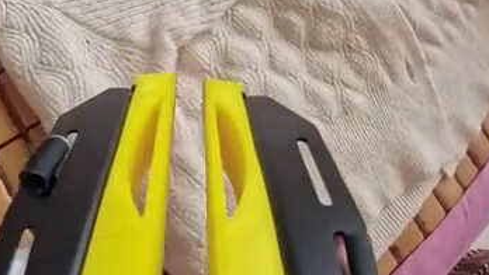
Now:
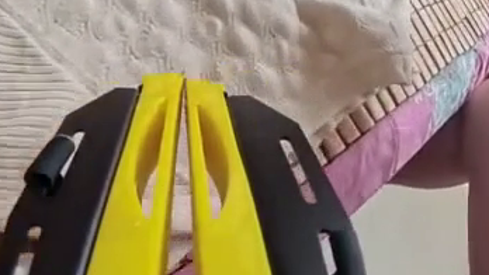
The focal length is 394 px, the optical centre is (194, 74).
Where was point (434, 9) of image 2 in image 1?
out of view
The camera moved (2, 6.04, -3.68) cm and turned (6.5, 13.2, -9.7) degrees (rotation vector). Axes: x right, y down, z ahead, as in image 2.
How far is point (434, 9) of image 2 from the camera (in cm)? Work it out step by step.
Match in image 1: out of view, so can't triangulate
Depth ~ 49.0 cm
